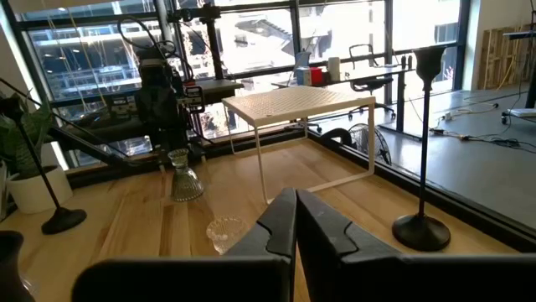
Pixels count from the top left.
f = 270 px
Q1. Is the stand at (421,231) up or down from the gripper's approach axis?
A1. Down.

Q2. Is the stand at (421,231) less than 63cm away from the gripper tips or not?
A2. Yep.

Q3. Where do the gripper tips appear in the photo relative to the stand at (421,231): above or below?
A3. Above.

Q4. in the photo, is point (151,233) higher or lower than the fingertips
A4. Lower.

